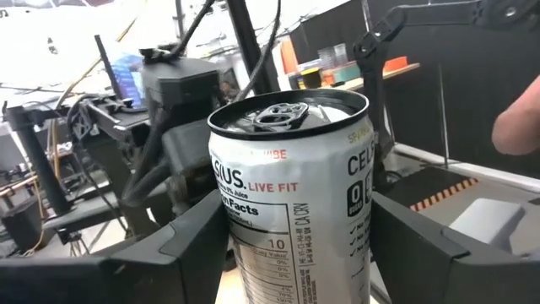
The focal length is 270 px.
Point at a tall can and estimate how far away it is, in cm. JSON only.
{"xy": [291, 146], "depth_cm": 7.4}
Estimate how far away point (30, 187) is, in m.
3.889
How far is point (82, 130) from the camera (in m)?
0.436
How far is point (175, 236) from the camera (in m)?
0.067
